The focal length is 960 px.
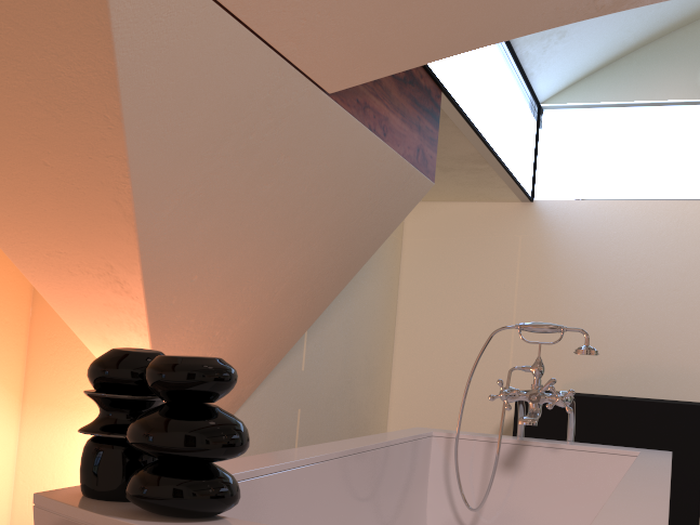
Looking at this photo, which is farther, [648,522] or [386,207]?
[386,207]

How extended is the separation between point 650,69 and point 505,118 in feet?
4.00

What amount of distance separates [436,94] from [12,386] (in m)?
1.91

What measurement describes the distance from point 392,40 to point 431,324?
150 inches

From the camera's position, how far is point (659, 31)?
19.2 ft

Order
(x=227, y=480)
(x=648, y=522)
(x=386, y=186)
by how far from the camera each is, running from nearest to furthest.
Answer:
(x=227, y=480), (x=648, y=522), (x=386, y=186)

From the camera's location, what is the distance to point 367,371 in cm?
565

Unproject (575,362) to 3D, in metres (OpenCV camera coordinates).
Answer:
(1.34, 0.60, 5.79)

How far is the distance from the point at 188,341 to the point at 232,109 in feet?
3.18

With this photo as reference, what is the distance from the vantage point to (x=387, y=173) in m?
3.25

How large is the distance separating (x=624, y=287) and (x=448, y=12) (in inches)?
145

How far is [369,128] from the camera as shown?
2910mm

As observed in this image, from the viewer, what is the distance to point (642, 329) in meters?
5.70

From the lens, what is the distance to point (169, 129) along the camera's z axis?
2103 millimetres

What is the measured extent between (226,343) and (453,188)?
2.80 meters

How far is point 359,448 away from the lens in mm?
2317

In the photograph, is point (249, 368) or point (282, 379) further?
point (282, 379)

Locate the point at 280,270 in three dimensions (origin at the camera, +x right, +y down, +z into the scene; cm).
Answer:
(-23, 3, 313)

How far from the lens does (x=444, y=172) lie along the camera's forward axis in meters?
5.28

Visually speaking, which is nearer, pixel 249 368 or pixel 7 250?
pixel 7 250

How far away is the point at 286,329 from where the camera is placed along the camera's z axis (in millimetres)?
3571

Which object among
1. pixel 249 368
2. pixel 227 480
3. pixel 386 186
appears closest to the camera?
pixel 227 480

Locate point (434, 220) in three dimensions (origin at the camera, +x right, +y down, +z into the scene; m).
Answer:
(0.53, -0.27, 6.19)
